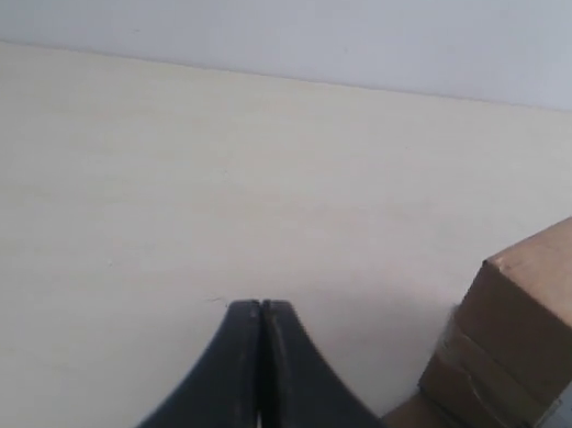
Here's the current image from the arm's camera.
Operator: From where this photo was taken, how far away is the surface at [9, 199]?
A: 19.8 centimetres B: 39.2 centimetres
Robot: B
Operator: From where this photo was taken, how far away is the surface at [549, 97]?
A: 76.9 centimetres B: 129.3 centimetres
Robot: A
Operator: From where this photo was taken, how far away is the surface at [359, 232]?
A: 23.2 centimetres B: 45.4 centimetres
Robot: B
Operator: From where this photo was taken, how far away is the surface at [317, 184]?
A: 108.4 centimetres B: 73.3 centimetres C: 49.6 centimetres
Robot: C
